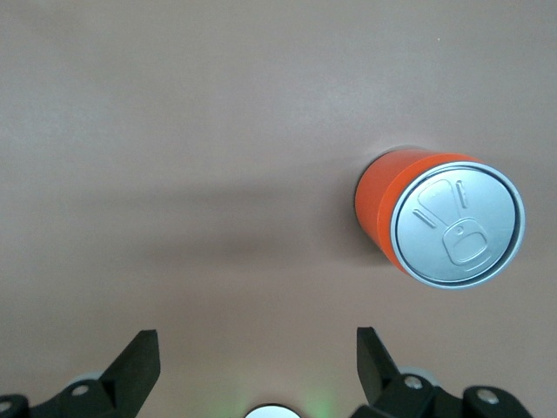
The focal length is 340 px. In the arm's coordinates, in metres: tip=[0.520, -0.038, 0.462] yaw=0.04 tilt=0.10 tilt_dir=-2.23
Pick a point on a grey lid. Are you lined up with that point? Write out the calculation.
Grey lid: pixel (457, 224)
Going straight down, the gripper lands at: (289, 194)
Error right in the picture ≈ 0.216 m
Error up in the picture ≈ -0.010 m
Picture right, in the arm's axes = (cos(yaw), sin(yaw)) = (cos(0.04), sin(0.04)) = (0.999, 0.040)
Picture up, in the arm's axes = (-sin(yaw), cos(yaw)) = (-0.040, 0.999)
Move = error right × picture right + error up × picture up = 0.216 × (0.999, 0.040) + (-0.010) × (-0.040, 0.999) = (0.216, -0.001) m
Goal = tip + move = (0.520, -0.038) + (0.216, -0.001) = (0.736, -0.039) m
Distance to move = √(0.216² + (-0.001)²) = 0.216 m
Lined up (within 0.02 m)? 0.216 ≥ 0.02, so no
